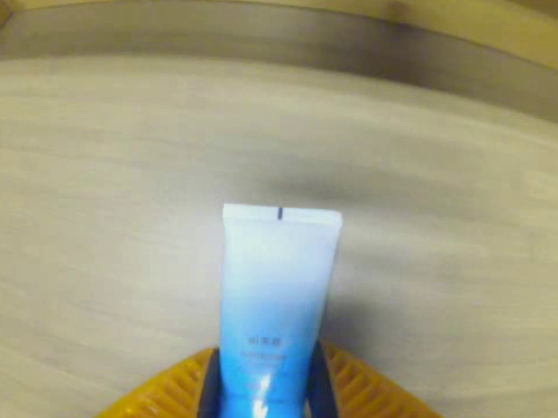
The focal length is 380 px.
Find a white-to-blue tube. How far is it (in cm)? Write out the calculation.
Location: (273, 326)
Endpoints: (219, 341), (314, 347)
Apparent size = √((314 − 219)² + (347 − 341)²) = 95 px
Actual size ≈ 3.3 cm
Distance from the camera = focal length × actual size ÷ apparent size = 380 × 3.3 ÷ 95 = 13.2 cm
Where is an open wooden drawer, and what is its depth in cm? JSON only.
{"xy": [261, 164], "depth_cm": 17.9}
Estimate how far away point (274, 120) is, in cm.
18.6
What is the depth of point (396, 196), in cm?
17.6
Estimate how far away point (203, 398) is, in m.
0.104
